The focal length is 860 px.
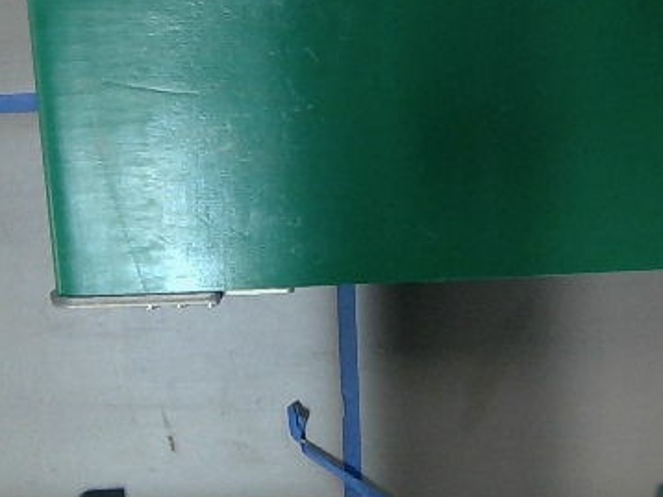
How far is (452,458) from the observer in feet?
1.619

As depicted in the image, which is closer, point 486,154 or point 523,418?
point 486,154

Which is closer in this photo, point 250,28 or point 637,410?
point 250,28

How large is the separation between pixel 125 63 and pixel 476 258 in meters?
0.181

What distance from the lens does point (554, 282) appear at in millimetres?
470

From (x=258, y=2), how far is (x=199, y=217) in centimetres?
10.1

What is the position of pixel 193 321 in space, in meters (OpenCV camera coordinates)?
(-0.076, 0.040, 0.479)

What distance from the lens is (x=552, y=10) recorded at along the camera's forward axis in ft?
1.209

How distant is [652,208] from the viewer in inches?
15.16

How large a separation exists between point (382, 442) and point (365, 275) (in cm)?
13.7

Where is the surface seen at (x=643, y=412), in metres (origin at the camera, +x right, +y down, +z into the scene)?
(0.174, 0.091, 0.485)

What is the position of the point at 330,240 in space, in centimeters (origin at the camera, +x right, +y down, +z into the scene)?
(0.0, -0.4, 39.3)

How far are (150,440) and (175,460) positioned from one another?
1.8 cm

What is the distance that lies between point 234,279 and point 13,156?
0.154 m

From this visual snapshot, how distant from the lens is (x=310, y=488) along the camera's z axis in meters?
0.500

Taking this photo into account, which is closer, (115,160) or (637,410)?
(115,160)

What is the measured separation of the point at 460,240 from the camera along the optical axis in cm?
39.1

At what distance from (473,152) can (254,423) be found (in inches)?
8.19

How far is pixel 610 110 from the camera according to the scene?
1.237ft

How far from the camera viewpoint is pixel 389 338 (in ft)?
1.570

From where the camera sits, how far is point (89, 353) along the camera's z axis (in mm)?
484
